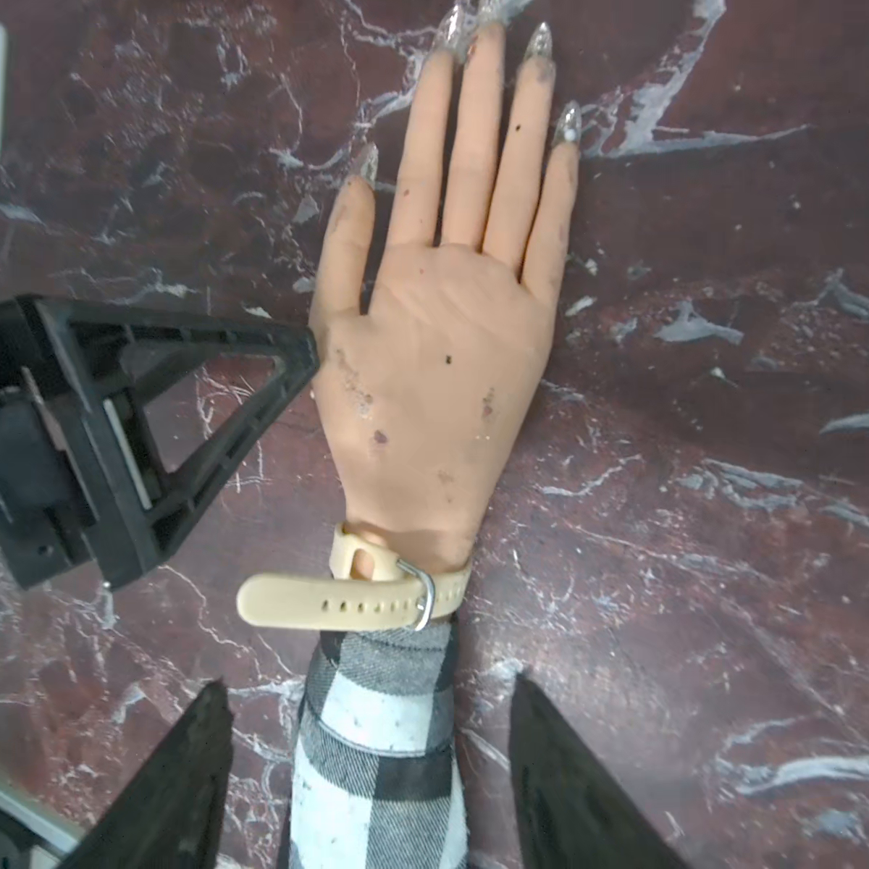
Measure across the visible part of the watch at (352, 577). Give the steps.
Real span: about 3.3 cm
Edge pixels: (351, 630), (354, 533)
Span in the image = sqrt((354 - 351)^2 + (630 - 533)^2) = 97 px
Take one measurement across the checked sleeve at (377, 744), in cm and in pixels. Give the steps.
Real span: about 5.6 cm
Edge pixels: (295, 744), (454, 744)
Span in the image = 454 - 295 = 159 px
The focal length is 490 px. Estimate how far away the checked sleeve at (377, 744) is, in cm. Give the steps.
Depth = focal length * real span / span in the image = 490 * 5.6 / 159 = 17.3 cm
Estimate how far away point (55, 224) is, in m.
0.284
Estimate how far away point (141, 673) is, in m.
0.274
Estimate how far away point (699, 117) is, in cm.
17.1
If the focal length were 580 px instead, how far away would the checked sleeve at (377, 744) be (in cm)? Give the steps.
Depth = focal length * real span / span in the image = 580 * 5.6 / 159 = 20.4 cm
